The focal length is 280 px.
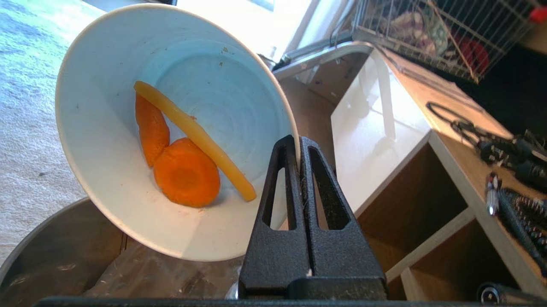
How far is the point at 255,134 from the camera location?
17.5 cm

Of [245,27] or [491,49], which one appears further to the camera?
[245,27]

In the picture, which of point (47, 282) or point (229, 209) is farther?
point (47, 282)

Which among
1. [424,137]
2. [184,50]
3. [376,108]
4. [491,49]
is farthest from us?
[491,49]

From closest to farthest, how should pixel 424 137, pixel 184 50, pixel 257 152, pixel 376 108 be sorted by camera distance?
1. pixel 184 50
2. pixel 257 152
3. pixel 424 137
4. pixel 376 108

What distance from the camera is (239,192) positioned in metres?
0.186

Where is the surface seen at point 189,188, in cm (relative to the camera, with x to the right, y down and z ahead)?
(-5.6, 2.2, 17.9)

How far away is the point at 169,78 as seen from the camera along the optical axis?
0.173 metres

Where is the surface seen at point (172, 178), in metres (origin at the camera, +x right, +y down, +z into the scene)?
(-0.066, 0.016, 0.177)

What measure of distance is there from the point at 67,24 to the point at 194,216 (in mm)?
1261

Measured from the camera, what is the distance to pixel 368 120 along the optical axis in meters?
0.802

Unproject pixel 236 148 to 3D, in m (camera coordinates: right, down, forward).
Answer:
(-0.026, -0.004, 0.185)

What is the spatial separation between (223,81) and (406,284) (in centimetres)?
40.8

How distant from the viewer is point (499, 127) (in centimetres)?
74.0

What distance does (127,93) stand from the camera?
16.7cm

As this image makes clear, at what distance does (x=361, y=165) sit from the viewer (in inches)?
28.33

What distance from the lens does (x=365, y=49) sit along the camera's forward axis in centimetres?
97.7

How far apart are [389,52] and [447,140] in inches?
23.64

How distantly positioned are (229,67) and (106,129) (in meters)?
0.083

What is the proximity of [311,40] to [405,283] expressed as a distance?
131.3 cm

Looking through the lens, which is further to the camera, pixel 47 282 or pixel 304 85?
pixel 304 85

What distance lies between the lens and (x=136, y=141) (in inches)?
7.10

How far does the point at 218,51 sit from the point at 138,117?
0.225ft
